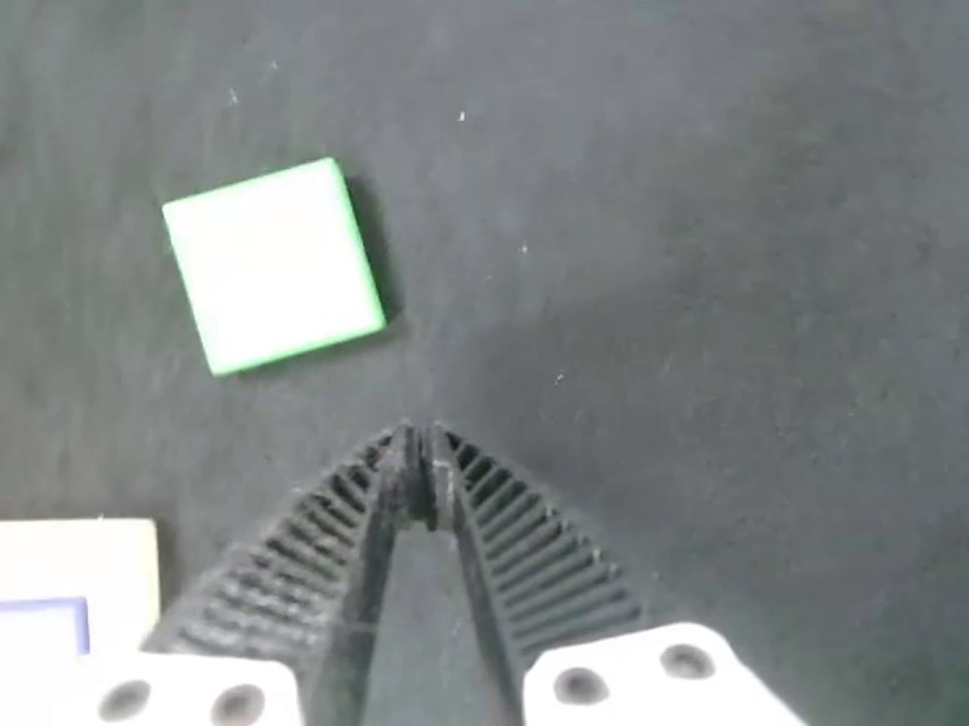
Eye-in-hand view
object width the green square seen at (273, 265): 36 mm
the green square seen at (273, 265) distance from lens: 137 mm
